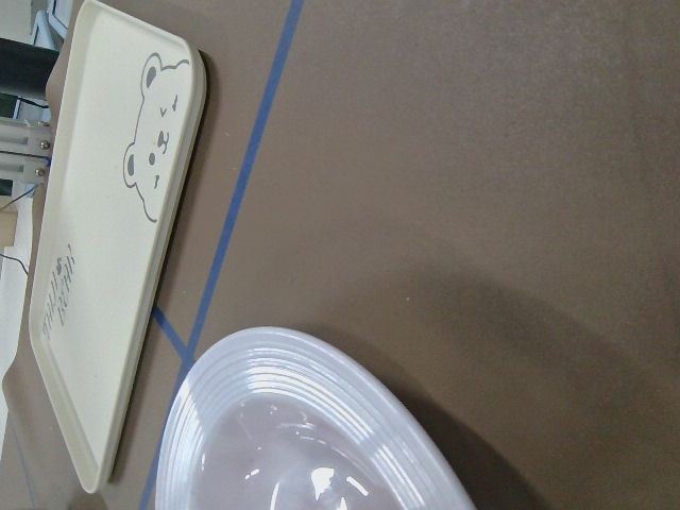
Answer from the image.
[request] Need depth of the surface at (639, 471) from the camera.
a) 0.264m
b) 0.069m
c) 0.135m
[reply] c
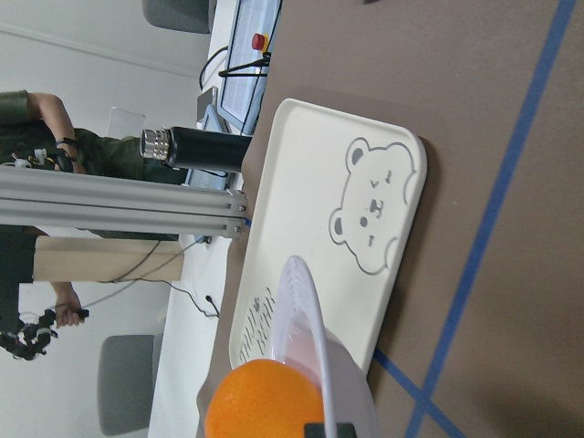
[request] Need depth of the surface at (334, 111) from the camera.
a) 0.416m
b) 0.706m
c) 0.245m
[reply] a
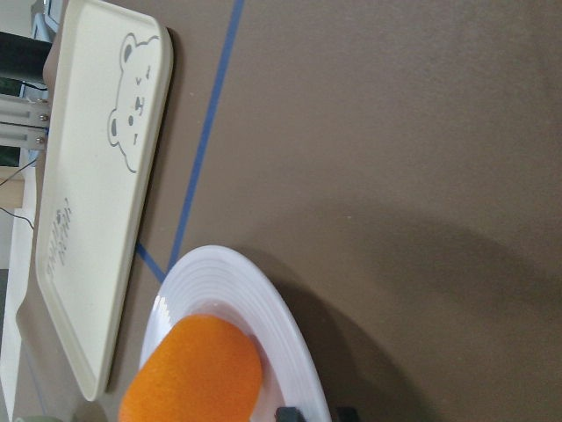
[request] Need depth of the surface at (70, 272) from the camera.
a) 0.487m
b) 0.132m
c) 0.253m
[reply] a
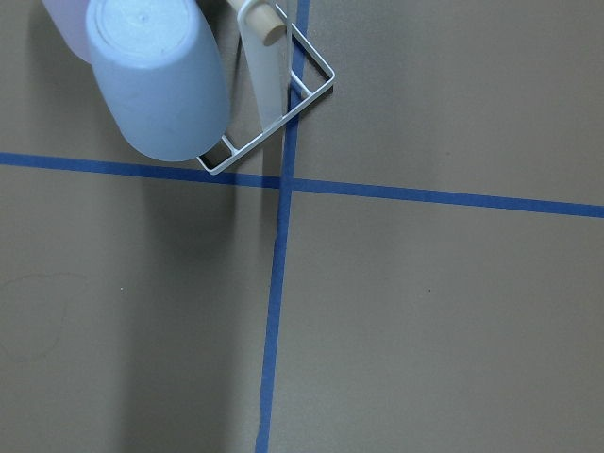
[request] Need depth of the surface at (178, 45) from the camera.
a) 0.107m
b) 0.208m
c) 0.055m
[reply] b
